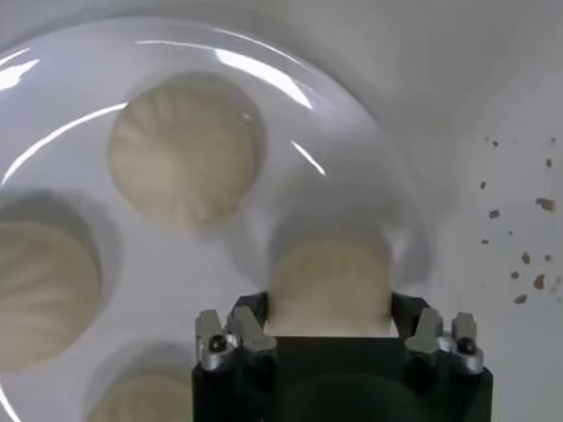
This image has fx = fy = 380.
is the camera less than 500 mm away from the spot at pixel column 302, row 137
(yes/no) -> yes
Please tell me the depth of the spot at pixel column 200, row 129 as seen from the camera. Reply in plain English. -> Looking through the camera, the spot at pixel column 200, row 129 is about 211 mm away.
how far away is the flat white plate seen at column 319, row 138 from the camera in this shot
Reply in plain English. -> The estimated depth of the flat white plate seen at column 319, row 138 from the camera is 235 mm.
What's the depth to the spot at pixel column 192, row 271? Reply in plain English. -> From the lens, the spot at pixel column 192, row 271 is about 243 mm away.
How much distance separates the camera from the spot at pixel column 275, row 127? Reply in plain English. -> Judging by eye, the spot at pixel column 275, row 127 is 237 mm from the camera.
